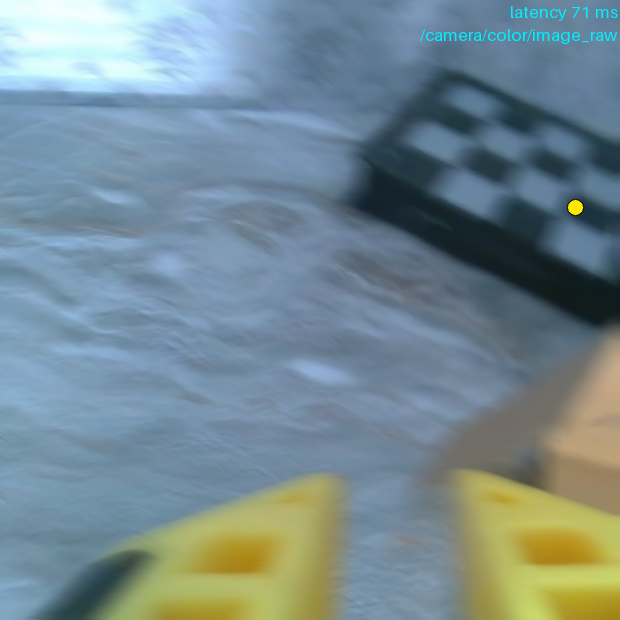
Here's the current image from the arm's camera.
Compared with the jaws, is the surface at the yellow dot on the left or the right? Right.
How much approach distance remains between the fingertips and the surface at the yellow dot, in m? About 0.283 m.
